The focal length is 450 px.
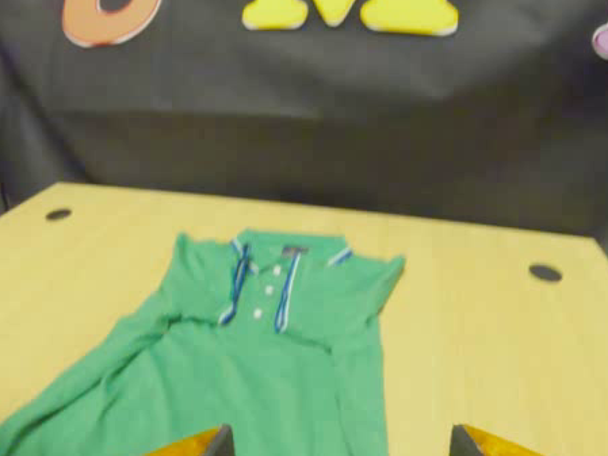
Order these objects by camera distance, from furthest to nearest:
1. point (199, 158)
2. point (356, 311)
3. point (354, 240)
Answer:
point (199, 158) → point (354, 240) → point (356, 311)

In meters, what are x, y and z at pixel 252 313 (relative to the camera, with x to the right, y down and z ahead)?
(-0.061, 0.112, 0.492)

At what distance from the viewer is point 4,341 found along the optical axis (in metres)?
0.417

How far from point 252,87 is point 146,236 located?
327mm

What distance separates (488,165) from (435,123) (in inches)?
4.71

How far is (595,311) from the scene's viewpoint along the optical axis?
479mm

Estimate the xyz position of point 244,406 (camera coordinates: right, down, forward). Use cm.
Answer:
(-5.9, 18.6, 36.6)

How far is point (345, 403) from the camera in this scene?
36.5cm

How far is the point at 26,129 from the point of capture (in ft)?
2.797

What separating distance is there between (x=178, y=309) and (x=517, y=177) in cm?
57.2

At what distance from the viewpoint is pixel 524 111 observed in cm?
59.8

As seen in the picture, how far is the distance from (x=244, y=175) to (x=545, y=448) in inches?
26.35

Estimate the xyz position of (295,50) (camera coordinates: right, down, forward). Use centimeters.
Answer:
(-1.9, -32.8, 65.1)

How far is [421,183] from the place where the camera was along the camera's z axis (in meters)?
0.708

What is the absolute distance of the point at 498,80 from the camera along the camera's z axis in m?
0.585

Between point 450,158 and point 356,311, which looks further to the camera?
point 450,158

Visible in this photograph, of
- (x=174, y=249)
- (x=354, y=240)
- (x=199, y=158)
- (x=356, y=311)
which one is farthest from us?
(x=199, y=158)

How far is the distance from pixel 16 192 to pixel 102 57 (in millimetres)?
496

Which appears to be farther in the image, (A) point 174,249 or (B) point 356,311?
(A) point 174,249

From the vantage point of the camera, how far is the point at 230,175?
0.784 m

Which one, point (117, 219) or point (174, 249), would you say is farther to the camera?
point (117, 219)

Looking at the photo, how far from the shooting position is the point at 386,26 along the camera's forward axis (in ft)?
1.965

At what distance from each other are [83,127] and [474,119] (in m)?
0.756
